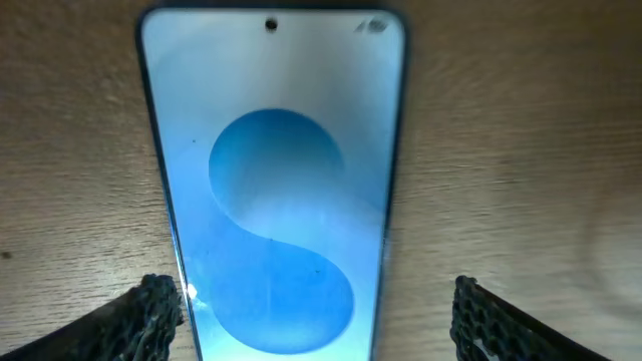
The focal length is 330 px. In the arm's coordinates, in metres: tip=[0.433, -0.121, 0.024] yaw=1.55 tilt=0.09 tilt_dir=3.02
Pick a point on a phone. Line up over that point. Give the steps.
Phone: pixel (273, 81)
Going straight down, the gripper lands at: (318, 243)
Offset right in the picture ≈ -0.015 m
Offset up in the picture ≈ 0.058 m
Picture right, in the arm's axes = (cos(yaw), sin(yaw)) = (cos(1.55), sin(1.55)) = (0.021, 1.000)
Picture up, in the arm's axes = (-sin(yaw), cos(yaw)) = (-1.000, 0.021)
Move = offset right × picture right + offset up × picture up = -0.015 × (0.021, 1.000) + 0.058 × (-1.000, 0.021) = (-0.058, -0.014) m
Goal = tip + move = (0.433, -0.121) + (-0.058, -0.014) = (0.375, -0.135) m
Length of the move = √((-0.058)² + (-0.014)²) = 0.060 m
Already lined up (within 0.02 m)? 0.060 ≥ 0.02, so no
